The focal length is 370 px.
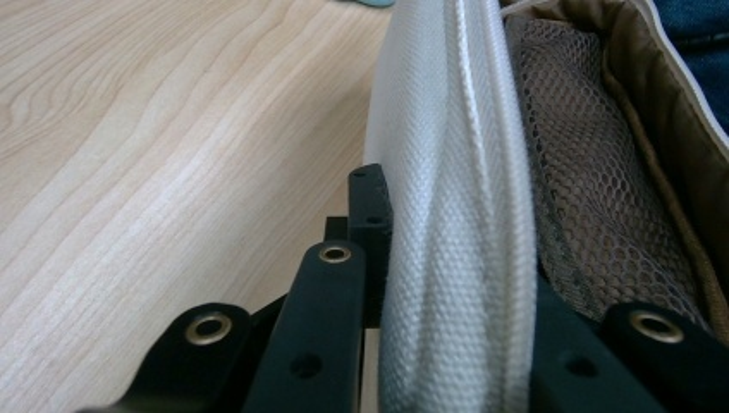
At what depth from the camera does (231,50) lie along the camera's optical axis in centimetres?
23.3

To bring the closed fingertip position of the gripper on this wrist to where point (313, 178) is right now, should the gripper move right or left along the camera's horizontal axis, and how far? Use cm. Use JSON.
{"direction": "left", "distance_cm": 3.2}

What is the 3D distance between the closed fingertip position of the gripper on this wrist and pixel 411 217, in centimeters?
3.0

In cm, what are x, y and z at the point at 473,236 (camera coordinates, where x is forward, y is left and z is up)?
(7.2, -2.1, -0.6)

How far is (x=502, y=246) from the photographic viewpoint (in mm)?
68

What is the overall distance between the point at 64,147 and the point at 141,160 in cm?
3.4

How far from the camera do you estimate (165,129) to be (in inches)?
7.63

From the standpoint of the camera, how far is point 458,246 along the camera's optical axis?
7.2 centimetres

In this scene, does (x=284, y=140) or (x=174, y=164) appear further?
(x=284, y=140)

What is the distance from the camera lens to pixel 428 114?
89mm

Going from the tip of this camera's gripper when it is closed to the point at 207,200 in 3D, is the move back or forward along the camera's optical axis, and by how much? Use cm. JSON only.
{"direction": "forward", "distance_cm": 7.3}

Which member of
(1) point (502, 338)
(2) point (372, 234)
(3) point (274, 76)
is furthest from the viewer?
(3) point (274, 76)

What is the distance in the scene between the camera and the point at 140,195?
17.3 centimetres

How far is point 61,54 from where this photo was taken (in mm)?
199

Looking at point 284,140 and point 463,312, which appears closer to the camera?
point 463,312

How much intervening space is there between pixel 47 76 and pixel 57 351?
0.463 ft

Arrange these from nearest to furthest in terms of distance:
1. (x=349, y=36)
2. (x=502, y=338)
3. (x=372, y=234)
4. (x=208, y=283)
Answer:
(x=502, y=338) < (x=372, y=234) < (x=208, y=283) < (x=349, y=36)

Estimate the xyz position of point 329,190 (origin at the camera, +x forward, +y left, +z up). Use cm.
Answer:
(20.2, 1.9, 0.9)

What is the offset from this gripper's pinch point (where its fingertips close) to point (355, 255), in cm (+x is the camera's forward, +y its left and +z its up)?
(-2.9, 0.7, -1.5)

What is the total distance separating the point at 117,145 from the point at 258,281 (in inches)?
3.87

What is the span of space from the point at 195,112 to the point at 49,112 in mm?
66

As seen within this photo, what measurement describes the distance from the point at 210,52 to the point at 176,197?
0.104 m

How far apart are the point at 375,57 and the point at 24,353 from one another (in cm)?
24.6

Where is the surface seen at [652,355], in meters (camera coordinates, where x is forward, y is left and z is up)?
(0.057, -0.044, -0.023)

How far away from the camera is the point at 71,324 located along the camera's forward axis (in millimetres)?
142

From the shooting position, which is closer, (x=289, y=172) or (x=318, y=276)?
(x=318, y=276)

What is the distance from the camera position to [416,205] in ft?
0.262
